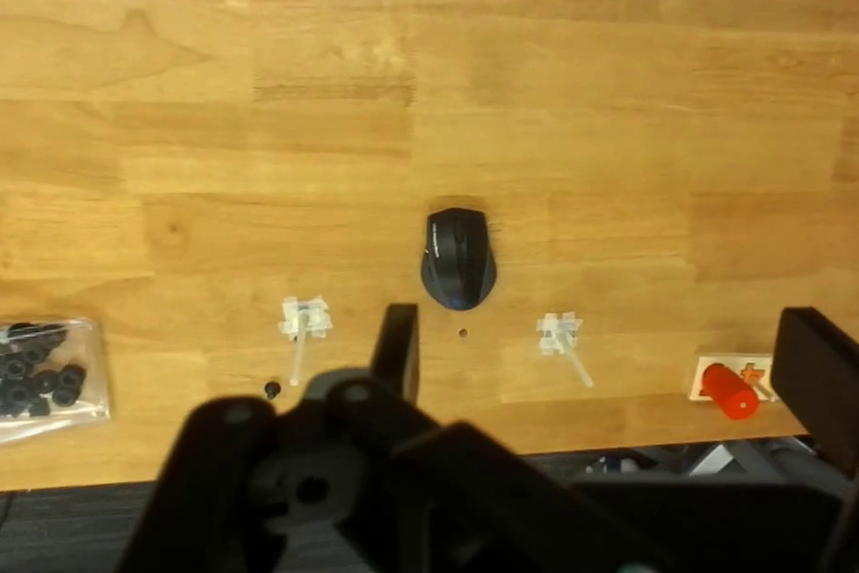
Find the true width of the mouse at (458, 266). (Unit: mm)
66 mm

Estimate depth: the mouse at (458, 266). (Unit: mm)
601 mm

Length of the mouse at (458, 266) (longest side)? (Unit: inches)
3.7 in

